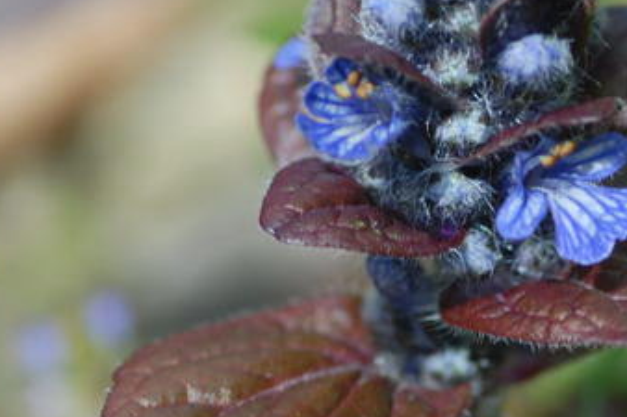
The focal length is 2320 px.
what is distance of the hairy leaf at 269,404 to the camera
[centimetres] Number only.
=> 16.7
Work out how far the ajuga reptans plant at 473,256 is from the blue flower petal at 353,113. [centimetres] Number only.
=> 1.4
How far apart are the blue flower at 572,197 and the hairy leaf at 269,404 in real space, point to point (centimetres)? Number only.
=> 2.6
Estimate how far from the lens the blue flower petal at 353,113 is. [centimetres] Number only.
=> 16.4
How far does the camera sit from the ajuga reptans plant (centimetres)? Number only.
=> 16.7
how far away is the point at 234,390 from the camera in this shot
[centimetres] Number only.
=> 16.8
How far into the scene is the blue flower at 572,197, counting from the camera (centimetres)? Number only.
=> 16.4
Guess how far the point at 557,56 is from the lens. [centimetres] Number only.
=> 16.1
